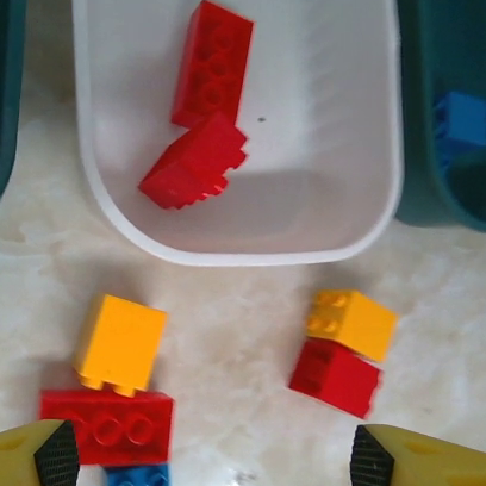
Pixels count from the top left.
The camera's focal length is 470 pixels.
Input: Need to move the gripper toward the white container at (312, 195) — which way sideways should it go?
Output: right
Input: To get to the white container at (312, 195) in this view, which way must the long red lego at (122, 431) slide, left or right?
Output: right
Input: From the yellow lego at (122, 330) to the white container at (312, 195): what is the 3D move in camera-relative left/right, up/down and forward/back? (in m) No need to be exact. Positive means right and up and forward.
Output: (0.10, 0.07, 0.07)
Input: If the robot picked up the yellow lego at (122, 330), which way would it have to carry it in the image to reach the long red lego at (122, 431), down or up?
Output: down
